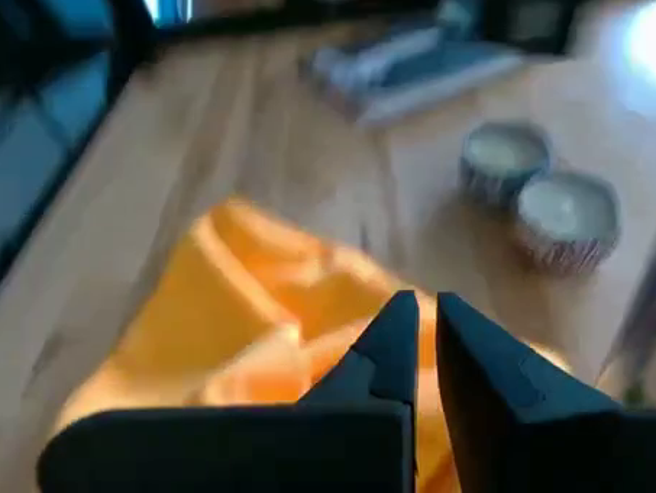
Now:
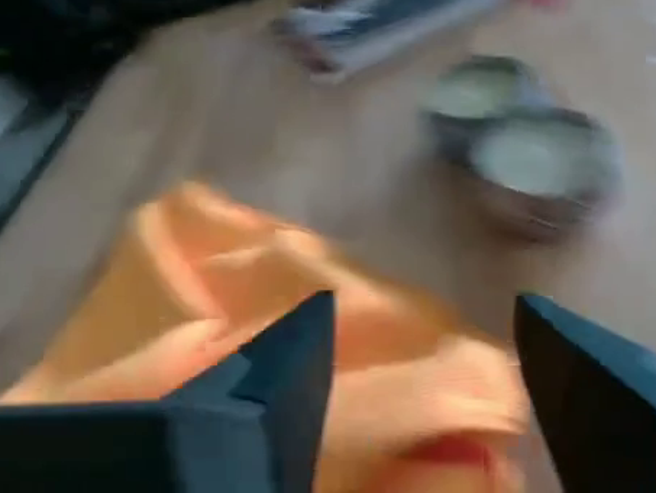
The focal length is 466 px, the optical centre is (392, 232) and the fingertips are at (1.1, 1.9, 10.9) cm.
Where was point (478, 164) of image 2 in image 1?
[514, 212]
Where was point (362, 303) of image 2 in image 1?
[428, 318]
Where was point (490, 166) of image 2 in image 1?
[524, 214]
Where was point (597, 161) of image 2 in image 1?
[609, 219]
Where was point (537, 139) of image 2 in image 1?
[560, 197]
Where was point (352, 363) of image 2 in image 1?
[426, 367]
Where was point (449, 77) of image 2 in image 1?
[476, 137]
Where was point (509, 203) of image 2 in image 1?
[539, 245]
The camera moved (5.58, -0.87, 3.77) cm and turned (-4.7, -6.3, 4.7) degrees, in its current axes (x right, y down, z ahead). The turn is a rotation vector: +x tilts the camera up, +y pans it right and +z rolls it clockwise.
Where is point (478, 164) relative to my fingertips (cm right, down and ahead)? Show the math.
Match in image 1: (514, 212)
Lens distortion: small
With the camera's turn undone = (514, 212) rotated by (4.7, 6.3, -4.7) degrees = (568, 159)
Disparity in x = 568 - 478 = 90 px
Pixels from centre = 568 - 392 = 176 px
Depth = (focal length · move right - pixels from centre · move ahead) / disparity = (466 · 5.58 - 176 · 3.77) / 90 = (2600.28 - 663.52) / 90 = 1936.76 / 90 = 21.5 cm
Right of the camera = (x - centre x) · depth / focal length = (478 - 392) · 21.5 / 466 = 4.0 cm
Down from the camera = (y - centre y) · depth / focal length = (164 - 232) · 21.5 / 466 = -3.1 cm
From the fingertips = (right, down, depth) - fingertips = (4.0, -3.1, 21.5) - (1.1, 1.9, 10.9) = (2.9, -5.0, 10.6) cm
Would closing now pinch that exact spot? no
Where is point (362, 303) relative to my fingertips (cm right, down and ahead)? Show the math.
Match in image 1: (428, 318)
Lens distortion: small
With the camera's turn undone = (428, 318) rotated by (4.7, 6.3, -4.7) degrees = (485, 275)
Disparity in x = 485 - 362 = 123 px
Pixels from centre = 485 - 392 = 93 px
Depth = (focal length · move right - pixels from centre · move ahead) / disparity = (466 · 5.58 - 93 · 3.77) / 123 = (2600.28 - 350.61) / 123 = 2249.67 / 123 = 18.3 cm
Right of the camera = (x - centre x) · depth / focal length = (362 - 392) · 18.3 / 466 = -1.2 cm
Down from the camera = (y - centre y) · depth / focal length = (303 - 232) · 18.3 / 466 = 2.8 cm
From the fingertips = (right, down, depth) - fingertips = (-1.2, 2.8, 18.3) - (1.1, 1.9, 10.9) = (-2.3, 0.9, 7.4) cm
Would closing now pinch that exact spot? no
